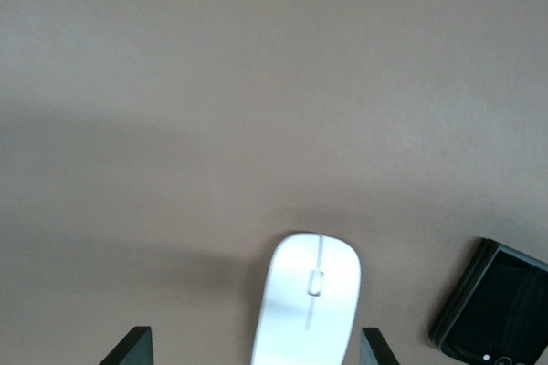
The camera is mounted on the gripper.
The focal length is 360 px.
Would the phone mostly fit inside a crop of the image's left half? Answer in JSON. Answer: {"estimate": "no"}
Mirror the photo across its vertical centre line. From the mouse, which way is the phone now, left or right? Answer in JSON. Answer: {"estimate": "left"}
